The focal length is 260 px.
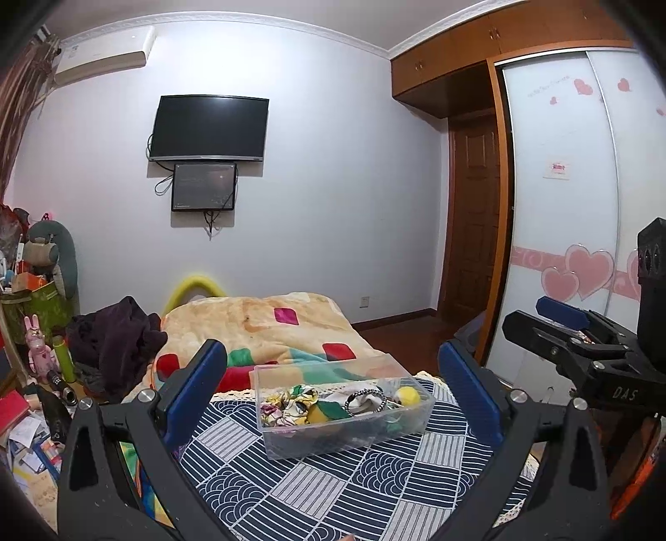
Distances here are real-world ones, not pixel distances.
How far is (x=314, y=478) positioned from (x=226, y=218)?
58.79 inches

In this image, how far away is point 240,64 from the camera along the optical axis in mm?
1237

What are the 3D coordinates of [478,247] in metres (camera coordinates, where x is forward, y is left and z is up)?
(1.922, -1.225, 0.181)

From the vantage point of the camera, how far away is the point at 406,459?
0.924ft

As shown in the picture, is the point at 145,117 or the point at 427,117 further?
the point at 427,117

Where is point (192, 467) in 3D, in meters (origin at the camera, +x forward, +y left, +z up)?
(0.224, 0.190, -0.267)

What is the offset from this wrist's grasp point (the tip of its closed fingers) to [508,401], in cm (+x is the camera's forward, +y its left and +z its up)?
(-6.5, -6.2, -1.2)

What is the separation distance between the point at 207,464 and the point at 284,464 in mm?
107

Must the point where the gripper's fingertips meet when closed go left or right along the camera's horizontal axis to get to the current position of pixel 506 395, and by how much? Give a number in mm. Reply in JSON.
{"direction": "right", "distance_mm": 63}

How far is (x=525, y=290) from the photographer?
1.069 m

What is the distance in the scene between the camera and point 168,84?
1.059 metres

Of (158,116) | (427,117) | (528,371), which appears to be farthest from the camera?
(427,117)

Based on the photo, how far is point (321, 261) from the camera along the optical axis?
5.985 feet

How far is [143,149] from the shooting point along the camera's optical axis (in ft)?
3.638

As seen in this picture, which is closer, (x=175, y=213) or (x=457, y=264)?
(x=175, y=213)

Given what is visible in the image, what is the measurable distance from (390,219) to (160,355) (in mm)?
1850

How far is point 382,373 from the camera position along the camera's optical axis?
0.476 m

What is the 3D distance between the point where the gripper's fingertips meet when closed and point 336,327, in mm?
823

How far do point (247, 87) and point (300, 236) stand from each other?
111.4cm

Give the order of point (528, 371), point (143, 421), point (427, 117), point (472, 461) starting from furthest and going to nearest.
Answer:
point (427, 117), point (528, 371), point (472, 461), point (143, 421)

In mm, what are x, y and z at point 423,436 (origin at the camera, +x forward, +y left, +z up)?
(326, -143, -267)

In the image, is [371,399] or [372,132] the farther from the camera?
[372,132]

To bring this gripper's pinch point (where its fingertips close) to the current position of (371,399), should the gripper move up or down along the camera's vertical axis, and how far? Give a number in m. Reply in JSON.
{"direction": "down", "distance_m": 0.153}

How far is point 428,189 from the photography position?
2.163 meters

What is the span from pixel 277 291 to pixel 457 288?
5.178 feet

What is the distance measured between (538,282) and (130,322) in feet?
5.649

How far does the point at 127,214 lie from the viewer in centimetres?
115.1
